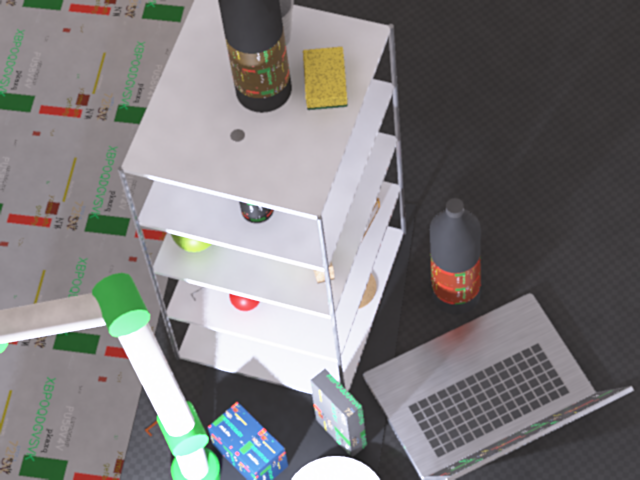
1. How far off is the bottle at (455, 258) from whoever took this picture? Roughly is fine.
Roughly 3.3 m
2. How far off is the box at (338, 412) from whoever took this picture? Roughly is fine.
Roughly 3.2 m
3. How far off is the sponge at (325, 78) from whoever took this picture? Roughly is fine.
Roughly 2.9 m
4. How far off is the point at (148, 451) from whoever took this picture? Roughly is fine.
Roughly 3.3 m
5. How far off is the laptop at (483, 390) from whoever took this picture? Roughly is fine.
Roughly 3.3 m
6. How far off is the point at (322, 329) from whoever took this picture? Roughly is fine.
Roughly 3.3 m
